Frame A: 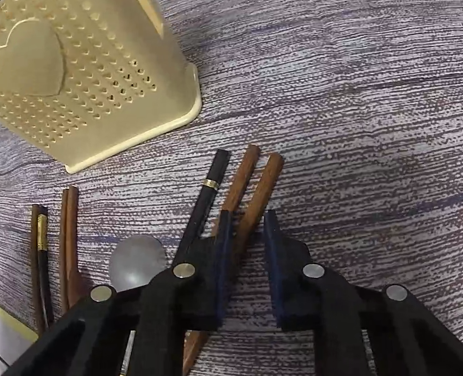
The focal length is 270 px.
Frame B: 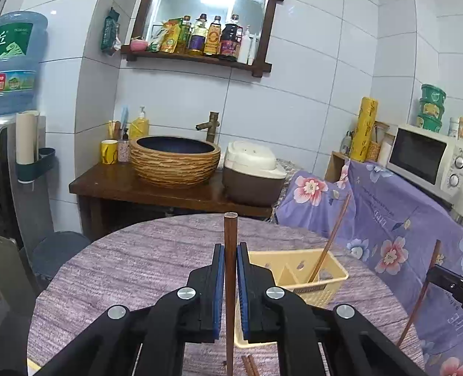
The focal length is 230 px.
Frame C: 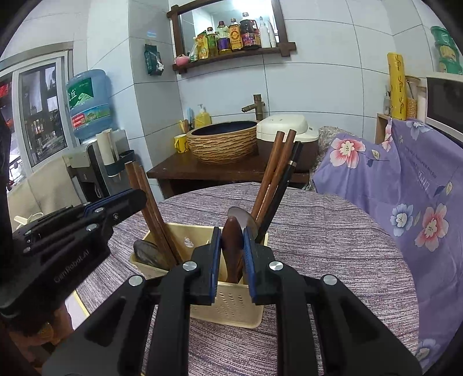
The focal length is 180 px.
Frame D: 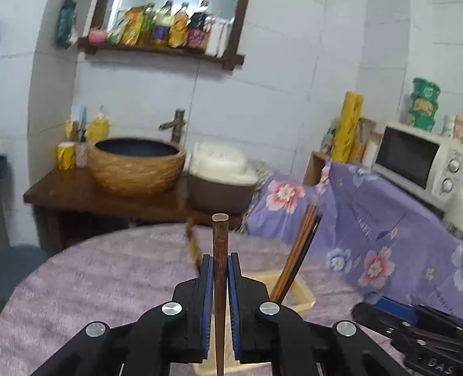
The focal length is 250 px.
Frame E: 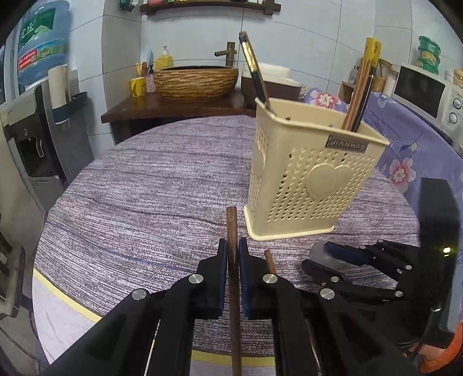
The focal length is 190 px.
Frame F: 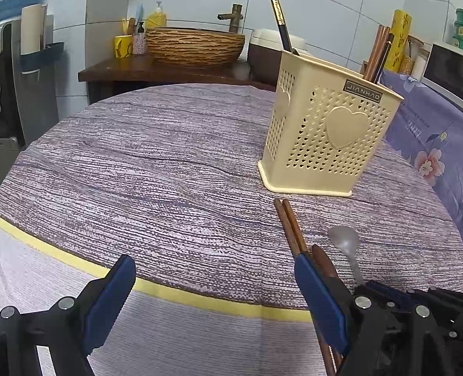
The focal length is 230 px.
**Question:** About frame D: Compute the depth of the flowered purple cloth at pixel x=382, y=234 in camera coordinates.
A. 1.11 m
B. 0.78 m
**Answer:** B

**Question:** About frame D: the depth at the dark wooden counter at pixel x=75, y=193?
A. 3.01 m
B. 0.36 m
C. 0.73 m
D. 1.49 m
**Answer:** C

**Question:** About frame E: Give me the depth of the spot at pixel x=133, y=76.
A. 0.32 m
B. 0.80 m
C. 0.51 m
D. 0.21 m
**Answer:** B

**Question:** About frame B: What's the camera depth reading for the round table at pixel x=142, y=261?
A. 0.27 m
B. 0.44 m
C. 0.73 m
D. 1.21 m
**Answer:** B

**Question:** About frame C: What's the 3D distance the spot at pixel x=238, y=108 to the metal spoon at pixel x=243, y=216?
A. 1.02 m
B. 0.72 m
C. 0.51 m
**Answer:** A

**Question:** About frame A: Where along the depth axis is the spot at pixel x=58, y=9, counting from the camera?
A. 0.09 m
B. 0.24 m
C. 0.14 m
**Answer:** A

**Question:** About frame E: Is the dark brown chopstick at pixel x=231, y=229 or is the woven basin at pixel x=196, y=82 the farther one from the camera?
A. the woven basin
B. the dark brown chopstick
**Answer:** A

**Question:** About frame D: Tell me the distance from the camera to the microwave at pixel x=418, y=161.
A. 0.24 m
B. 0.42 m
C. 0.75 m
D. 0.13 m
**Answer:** C

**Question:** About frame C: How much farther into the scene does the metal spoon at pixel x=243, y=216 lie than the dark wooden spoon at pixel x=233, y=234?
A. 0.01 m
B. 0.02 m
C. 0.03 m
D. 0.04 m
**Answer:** D

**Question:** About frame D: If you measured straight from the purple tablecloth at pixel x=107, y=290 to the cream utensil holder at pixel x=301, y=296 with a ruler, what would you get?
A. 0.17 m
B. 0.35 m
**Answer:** B

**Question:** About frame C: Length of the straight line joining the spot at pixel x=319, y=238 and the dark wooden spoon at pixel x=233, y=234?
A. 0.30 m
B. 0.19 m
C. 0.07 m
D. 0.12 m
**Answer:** A

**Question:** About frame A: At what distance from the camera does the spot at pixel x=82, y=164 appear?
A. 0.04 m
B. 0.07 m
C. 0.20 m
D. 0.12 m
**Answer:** C

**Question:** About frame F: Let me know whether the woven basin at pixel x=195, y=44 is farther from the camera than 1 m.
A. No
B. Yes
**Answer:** A

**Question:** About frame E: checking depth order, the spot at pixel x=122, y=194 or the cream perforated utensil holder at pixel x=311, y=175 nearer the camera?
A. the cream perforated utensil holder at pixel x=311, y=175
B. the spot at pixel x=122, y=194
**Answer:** A

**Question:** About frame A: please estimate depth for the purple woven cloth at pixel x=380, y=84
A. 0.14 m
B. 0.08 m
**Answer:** A

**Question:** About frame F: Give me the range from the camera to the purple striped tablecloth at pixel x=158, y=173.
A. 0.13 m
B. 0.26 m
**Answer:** B

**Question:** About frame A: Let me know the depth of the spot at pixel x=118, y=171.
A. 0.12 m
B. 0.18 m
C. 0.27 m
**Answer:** B

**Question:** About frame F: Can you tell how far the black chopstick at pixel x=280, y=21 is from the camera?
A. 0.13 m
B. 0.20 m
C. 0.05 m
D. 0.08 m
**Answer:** B

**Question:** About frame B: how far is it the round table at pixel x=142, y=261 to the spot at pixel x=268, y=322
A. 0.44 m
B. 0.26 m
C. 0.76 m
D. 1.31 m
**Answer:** A

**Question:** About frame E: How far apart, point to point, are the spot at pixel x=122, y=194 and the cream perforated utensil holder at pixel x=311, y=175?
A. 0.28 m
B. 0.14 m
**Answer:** A

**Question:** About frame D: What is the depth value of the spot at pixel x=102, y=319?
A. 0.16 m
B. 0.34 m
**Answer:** B

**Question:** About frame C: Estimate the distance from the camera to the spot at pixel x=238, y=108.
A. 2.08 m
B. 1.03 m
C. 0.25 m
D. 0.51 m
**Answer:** B

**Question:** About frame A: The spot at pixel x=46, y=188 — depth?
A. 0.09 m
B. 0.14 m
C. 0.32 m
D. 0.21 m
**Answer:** D

